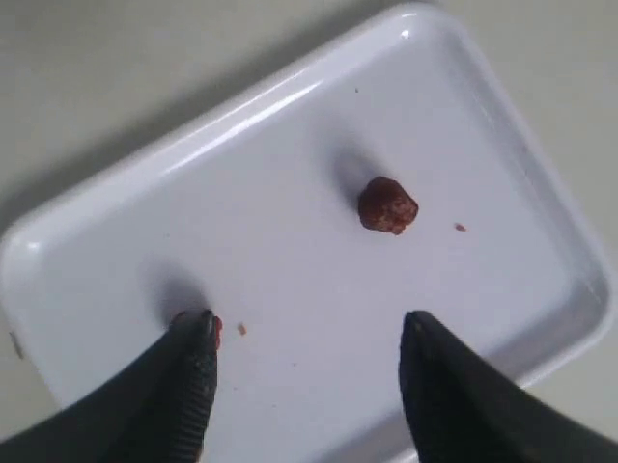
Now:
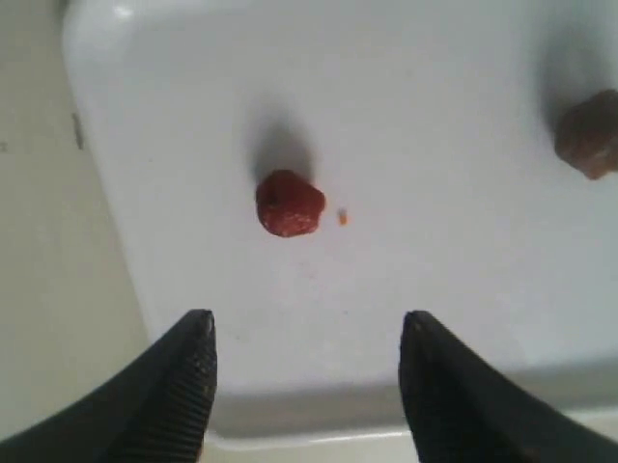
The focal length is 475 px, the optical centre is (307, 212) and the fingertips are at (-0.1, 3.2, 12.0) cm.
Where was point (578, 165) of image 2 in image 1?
[379, 229]
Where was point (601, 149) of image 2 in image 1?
[382, 214]
